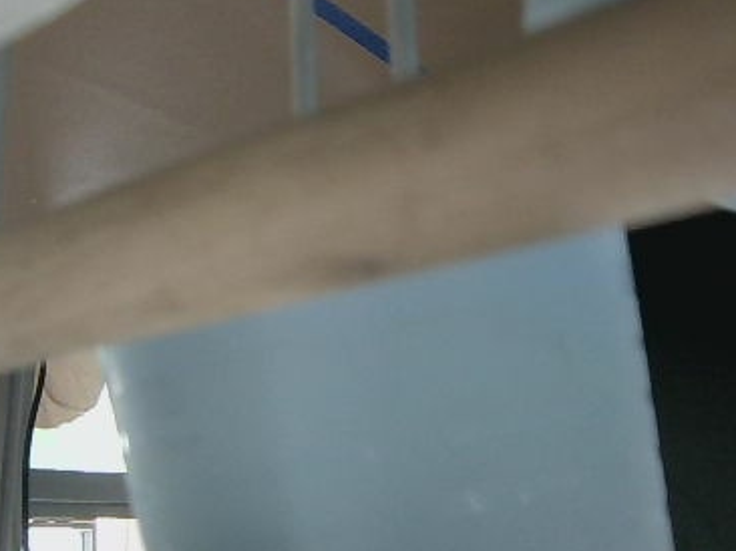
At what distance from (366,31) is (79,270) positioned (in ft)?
0.998

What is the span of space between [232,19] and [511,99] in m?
0.314

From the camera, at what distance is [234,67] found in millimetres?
386

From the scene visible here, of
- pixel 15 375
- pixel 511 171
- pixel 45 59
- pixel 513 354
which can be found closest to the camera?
pixel 511 171

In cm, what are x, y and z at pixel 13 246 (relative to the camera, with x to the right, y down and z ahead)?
(-3.1, -0.3, 8.0)

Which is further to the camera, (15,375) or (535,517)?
(15,375)

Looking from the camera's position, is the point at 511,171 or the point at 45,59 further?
the point at 45,59

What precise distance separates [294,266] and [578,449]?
0.054 metres

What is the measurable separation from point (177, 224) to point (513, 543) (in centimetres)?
5.6

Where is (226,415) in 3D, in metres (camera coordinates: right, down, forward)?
(-0.015, 0.015, 0.102)

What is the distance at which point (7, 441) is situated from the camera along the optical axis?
24.07 inches

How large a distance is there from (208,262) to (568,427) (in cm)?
5.3

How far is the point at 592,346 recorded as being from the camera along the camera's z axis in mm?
106

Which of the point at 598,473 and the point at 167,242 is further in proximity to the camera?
the point at 598,473

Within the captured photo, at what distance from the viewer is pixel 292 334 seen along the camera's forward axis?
0.324ft

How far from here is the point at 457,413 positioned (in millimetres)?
100

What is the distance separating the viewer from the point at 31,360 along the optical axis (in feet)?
0.282

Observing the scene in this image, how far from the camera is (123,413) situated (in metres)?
0.111

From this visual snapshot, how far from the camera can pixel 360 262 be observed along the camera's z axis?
0.063 meters

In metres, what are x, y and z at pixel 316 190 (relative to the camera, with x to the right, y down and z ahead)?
(-0.003, -0.006, 0.061)

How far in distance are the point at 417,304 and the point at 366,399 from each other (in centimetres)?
1.1

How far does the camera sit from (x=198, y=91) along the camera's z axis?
0.407m

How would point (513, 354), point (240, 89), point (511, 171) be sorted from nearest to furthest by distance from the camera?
point (511, 171) < point (513, 354) < point (240, 89)
